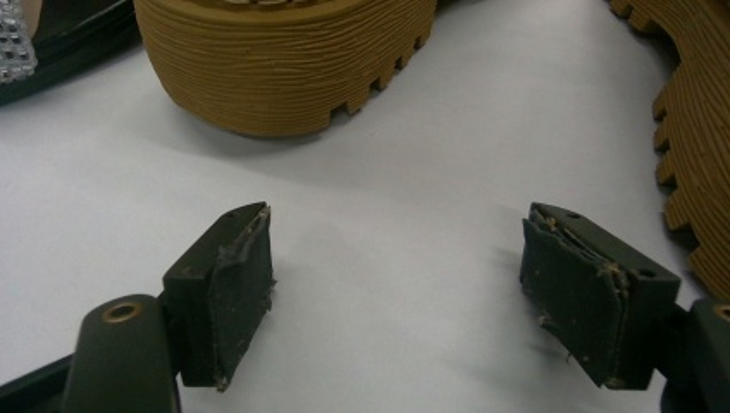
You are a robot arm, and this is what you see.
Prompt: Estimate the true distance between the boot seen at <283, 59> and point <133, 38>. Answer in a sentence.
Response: From the boot seen at <283, 59> to point <133, 38> it is 11.2 centimeters.

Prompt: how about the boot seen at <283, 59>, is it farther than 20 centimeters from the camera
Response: no

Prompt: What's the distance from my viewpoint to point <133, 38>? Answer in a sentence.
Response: The depth of point <133, 38> is 17.2 centimeters.

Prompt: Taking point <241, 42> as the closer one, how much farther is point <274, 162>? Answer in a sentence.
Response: The camera's distance to point <274, 162> is greater than its distance to point <241, 42> by 2.8 centimeters.

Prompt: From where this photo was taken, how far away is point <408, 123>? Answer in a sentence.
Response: From the viewpoint of this photo, point <408, 123> is 14.1 centimeters away.

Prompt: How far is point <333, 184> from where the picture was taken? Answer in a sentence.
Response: From the lens, point <333, 184> is about 12.5 centimeters away.

